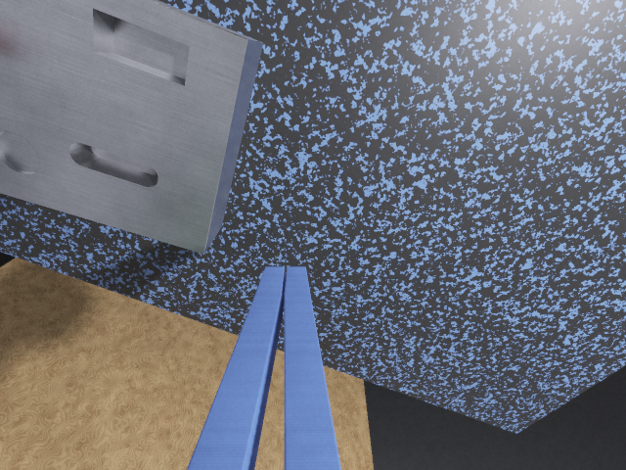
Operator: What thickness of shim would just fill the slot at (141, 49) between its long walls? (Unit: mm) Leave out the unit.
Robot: 19
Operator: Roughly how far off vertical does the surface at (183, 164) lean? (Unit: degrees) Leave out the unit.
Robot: 90
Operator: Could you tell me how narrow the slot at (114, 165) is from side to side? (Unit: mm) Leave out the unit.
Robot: 15
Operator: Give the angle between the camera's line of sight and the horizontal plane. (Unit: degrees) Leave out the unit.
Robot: 60
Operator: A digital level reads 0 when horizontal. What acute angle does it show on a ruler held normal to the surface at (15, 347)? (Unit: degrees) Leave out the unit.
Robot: 0
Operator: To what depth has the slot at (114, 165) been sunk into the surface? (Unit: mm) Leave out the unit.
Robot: 18
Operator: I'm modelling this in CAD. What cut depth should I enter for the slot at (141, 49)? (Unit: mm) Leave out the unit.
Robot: 17
